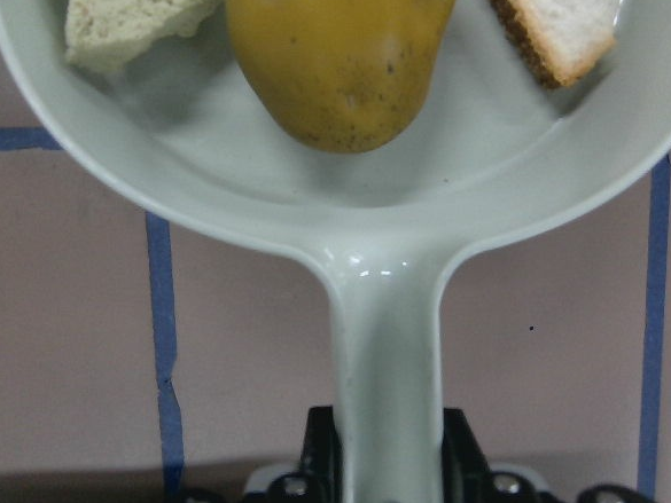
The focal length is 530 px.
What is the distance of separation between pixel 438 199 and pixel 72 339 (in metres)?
0.180

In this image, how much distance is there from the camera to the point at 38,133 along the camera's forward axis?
240mm

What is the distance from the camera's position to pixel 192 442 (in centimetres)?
25.7

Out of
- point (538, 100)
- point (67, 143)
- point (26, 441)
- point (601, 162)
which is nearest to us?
point (67, 143)

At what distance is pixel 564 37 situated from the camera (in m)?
0.175

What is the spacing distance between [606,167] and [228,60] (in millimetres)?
126

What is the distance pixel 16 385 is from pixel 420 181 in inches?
8.14

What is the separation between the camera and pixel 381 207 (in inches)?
7.07

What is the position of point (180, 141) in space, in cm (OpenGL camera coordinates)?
(-5.2, 3.7, -18.1)

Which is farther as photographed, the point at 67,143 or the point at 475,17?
the point at 475,17

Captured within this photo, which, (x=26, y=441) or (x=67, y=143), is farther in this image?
(x=26, y=441)

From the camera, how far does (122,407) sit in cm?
25.3

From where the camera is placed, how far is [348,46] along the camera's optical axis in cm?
13.6

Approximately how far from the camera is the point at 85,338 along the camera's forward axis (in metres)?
0.249

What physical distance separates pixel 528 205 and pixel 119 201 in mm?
179

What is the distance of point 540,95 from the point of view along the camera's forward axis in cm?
18.9

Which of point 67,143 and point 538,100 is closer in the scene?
point 67,143

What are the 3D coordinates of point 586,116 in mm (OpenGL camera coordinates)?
(85, 46, -178)

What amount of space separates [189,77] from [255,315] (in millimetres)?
114

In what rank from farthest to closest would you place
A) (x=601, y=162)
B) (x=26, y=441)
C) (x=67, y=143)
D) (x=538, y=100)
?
(x=26, y=441), (x=538, y=100), (x=601, y=162), (x=67, y=143)

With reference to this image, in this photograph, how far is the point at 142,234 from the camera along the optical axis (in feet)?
0.809

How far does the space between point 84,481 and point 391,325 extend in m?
0.197

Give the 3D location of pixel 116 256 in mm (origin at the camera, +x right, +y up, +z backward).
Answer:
(-100, -2, -247)
